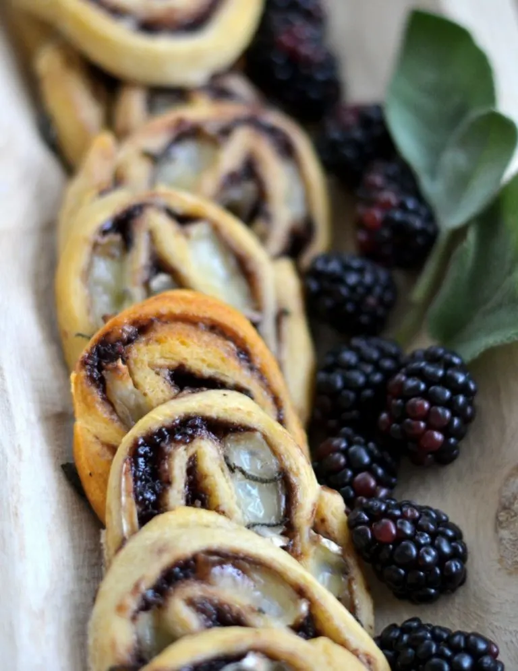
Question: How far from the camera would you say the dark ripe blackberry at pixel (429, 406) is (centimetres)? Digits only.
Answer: 23.9

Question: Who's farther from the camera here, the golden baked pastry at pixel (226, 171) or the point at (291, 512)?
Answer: golden baked pastry at pixel (226, 171)

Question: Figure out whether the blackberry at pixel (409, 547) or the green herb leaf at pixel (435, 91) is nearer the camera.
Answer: blackberry

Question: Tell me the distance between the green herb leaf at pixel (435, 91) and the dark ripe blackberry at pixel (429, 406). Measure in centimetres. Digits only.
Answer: 8.5

